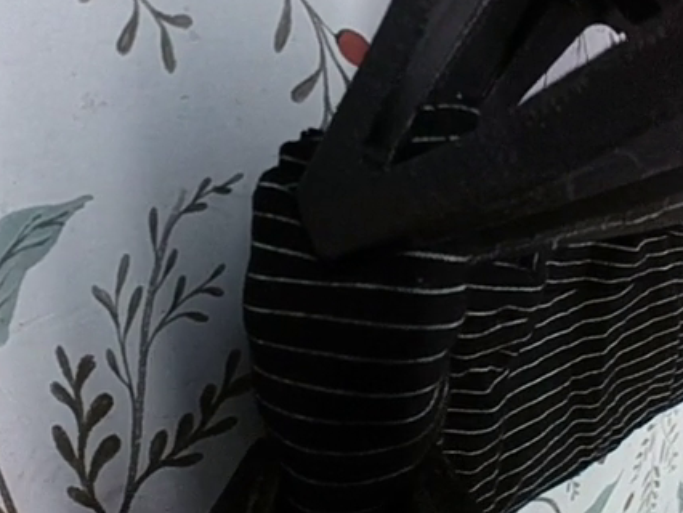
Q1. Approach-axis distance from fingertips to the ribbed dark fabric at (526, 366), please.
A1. 2.6 cm

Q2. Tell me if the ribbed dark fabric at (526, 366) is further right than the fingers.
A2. yes

